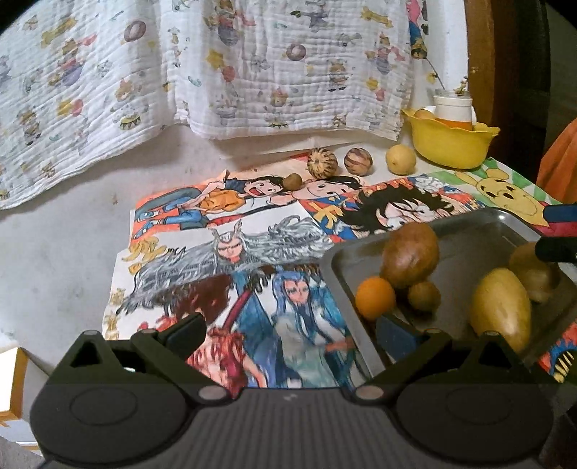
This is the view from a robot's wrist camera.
Camera-to-spot at (265,300) range? Tell me briefly.
About 0.226m.

From this vantage point, how far off is the spot at (489,283)? Tell me briefly.
Depth: 0.161m.

Estimate the camera's range to the spot at (123,284). Tell me briefly.
Looks like 0.238m.

Quick one: depth of the spot at (203,384)? Tell me briefly.
Around 0.062m.

